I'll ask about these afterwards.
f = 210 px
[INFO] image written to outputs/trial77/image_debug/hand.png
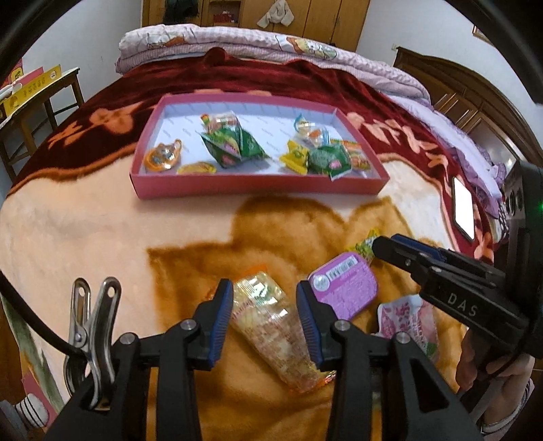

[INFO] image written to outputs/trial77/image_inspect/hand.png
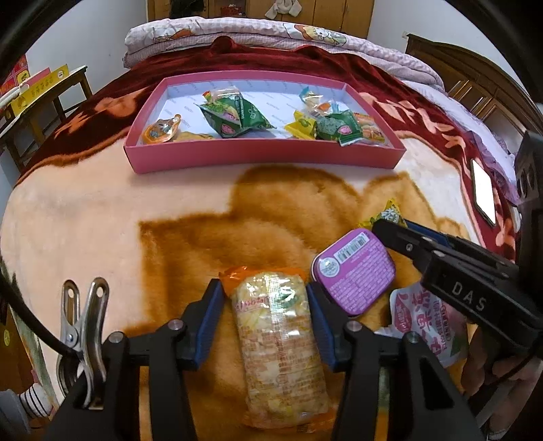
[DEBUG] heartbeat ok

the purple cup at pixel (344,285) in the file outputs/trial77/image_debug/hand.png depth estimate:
14.8 cm
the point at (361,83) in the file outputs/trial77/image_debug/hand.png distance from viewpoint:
59.3 cm
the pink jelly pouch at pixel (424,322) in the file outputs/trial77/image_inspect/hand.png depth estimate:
9.4 cm
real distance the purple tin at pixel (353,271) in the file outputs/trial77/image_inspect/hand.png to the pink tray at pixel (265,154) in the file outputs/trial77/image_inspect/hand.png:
11.6 cm
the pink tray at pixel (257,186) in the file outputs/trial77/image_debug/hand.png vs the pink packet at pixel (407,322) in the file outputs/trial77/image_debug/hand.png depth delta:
6.2 cm
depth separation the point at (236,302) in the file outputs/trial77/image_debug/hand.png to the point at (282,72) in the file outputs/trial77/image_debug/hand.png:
43.3 cm
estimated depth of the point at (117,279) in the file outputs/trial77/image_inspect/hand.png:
11.6 cm
